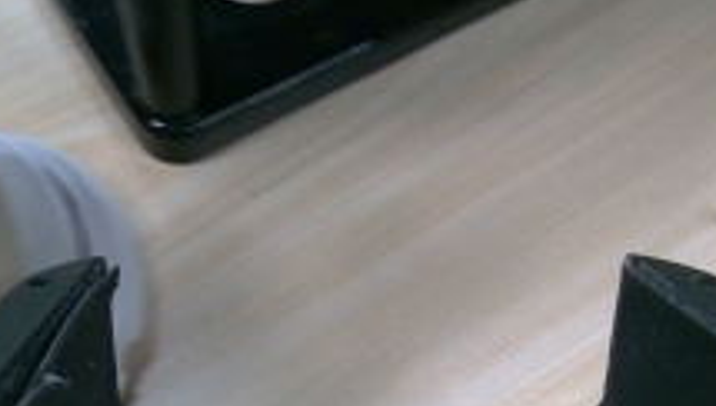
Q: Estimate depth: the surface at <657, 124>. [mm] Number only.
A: 216
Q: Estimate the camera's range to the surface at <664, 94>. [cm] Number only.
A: 22.1
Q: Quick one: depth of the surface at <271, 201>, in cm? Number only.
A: 18.7
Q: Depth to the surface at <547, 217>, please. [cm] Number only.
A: 19.6
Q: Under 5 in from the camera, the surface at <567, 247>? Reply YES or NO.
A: NO
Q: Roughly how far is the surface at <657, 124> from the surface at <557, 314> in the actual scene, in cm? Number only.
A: 6.9
